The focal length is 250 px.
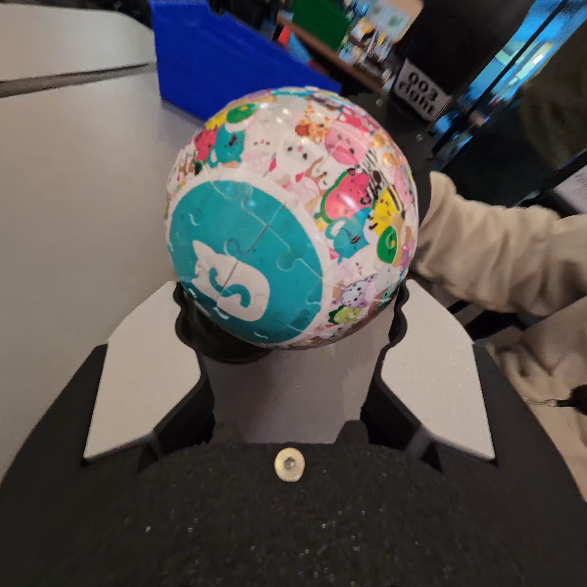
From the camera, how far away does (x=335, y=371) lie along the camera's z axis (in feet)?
0.773

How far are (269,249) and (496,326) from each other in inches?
24.09

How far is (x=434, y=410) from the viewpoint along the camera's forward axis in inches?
2.46

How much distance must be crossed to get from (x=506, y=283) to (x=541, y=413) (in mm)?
180

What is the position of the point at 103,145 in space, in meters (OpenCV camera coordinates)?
(-0.214, -0.166, 0.277)

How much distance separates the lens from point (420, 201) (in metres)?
0.188

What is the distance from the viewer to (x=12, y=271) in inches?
6.76

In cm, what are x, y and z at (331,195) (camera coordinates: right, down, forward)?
(1.2, -3.2, 8.1)

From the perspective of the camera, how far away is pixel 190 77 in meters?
0.354

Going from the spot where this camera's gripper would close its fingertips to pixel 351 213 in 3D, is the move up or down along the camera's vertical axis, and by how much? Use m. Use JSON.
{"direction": "up", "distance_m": 0.017}

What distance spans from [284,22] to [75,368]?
5.791 ft

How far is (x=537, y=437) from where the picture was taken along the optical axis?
0.187 ft

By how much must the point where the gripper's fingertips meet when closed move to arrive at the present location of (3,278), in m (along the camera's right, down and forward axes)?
(-0.196, -0.001, 0.024)

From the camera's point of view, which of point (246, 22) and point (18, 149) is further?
point (246, 22)

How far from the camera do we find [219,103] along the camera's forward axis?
375 millimetres

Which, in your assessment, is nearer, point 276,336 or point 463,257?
point 276,336

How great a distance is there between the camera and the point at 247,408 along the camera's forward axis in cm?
18.4

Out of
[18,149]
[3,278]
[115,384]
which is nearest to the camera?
[115,384]

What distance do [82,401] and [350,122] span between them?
120 mm

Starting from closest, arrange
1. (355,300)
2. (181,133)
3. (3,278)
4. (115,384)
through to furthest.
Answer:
(115,384) → (355,300) → (3,278) → (181,133)

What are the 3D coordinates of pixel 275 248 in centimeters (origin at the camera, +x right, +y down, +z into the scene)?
(-0.6, -1.5, 8.3)

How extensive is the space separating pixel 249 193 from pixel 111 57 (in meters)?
0.541

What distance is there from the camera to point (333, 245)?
8.4cm

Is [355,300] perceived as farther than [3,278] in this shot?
No

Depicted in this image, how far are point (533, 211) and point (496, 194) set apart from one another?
102.3 centimetres

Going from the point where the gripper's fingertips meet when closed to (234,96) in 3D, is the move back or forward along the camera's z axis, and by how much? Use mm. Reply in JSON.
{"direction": "forward", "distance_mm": 223}

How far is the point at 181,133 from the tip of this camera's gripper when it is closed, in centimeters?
34.6
